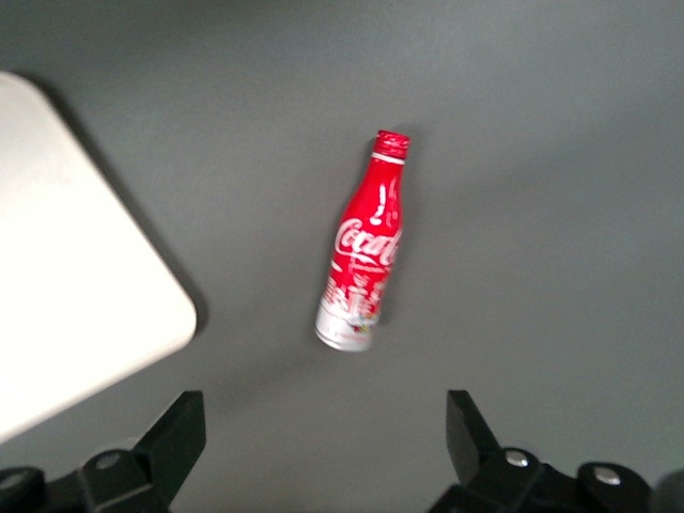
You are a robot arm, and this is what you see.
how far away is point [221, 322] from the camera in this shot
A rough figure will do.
Point [221, 322] has a depth from the camera of 40 centimeters.
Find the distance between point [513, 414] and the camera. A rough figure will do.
The depth of point [513, 414] is 45 centimeters.
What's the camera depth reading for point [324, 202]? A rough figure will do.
From where the picture was taken, point [324, 202] is about 37 centimeters away.
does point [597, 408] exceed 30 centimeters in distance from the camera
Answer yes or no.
yes
